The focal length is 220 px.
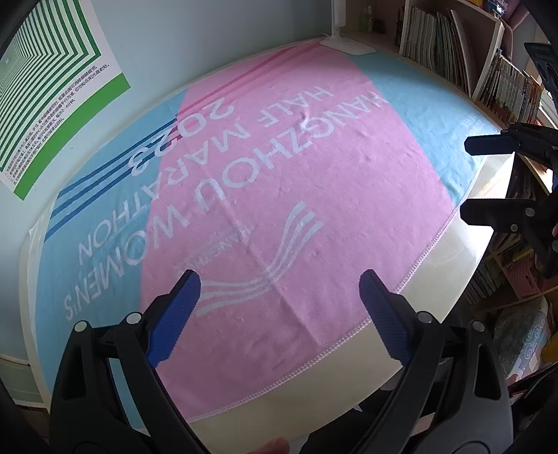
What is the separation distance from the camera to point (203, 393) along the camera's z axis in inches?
5.93

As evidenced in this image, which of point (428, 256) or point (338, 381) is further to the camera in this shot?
point (428, 256)

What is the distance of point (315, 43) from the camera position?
473 mm

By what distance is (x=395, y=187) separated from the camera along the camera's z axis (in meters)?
0.23

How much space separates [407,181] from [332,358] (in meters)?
0.22

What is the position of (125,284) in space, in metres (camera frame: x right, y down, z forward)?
(-0.196, 0.084, 0.210)

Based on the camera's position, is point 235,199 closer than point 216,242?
No

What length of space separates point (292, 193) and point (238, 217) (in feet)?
0.22

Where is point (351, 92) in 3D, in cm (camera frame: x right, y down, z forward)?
(12.8, -22.8, 32.7)

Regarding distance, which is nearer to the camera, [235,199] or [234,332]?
[234,332]

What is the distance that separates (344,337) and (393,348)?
11.8cm

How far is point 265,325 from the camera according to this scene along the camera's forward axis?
0.594ft

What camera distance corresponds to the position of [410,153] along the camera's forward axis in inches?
9.91

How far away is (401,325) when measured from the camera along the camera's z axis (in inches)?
2.49

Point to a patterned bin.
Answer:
(520, 339)

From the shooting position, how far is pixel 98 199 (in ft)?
0.94

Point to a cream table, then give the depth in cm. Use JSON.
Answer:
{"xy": [349, 377], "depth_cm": 14.9}

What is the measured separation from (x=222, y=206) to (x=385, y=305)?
206 mm

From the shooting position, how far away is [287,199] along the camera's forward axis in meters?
0.24
